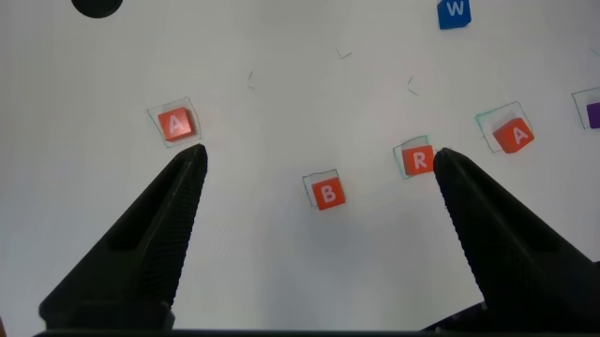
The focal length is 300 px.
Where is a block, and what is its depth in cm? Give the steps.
Location: (513, 135)
Edge pixels: (505, 123), (522, 147)
Apparent span = √((522 - 505)² + (147 - 123)²) = 29 px
Actual span ≈ 3.2 cm
Distance from the camera = focal length · actual span / apparent span = 300 · 3.2 / 29 = 33.1 cm
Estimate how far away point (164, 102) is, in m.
0.338
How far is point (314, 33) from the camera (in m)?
0.345
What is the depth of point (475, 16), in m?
0.355
